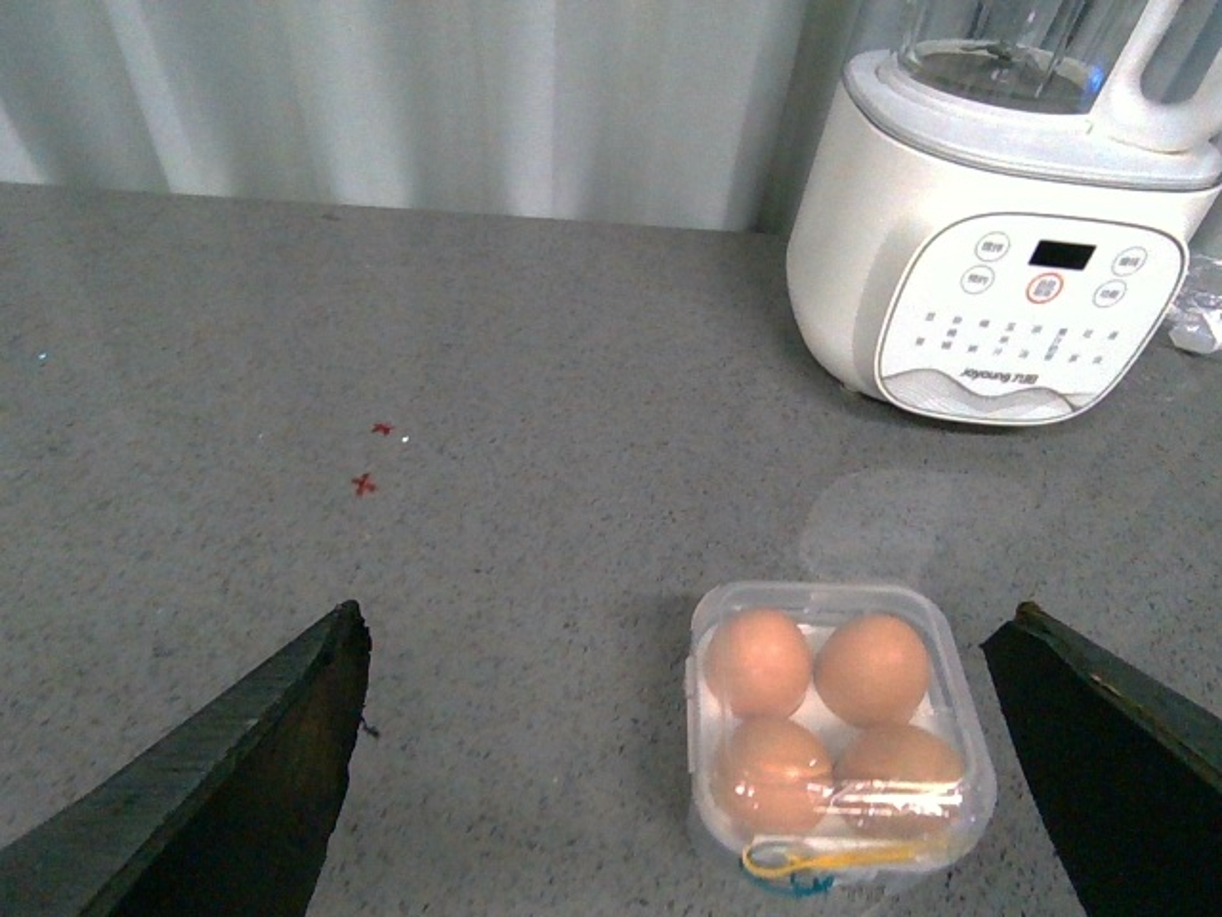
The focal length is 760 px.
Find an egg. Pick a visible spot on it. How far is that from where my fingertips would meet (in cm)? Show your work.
Where the fingertips would meet: pixel (676, 631), depth ≈ 10.2 cm
Egg: pixel (871, 667), depth ≈ 28.8 cm
Forward = object depth - fingertip depth = 28.8 - 10.2 = 18.6 cm
Right of the fingertips ≈ 9.0 cm
Down from the fingertips ≈ 5.3 cm
Total distance = √(forward² + right² + down²) = √(18.6² + 9.0² + 5.3²) = 21.3 cm
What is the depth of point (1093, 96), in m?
0.408
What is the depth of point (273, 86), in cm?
59.7
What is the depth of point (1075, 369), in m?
0.442
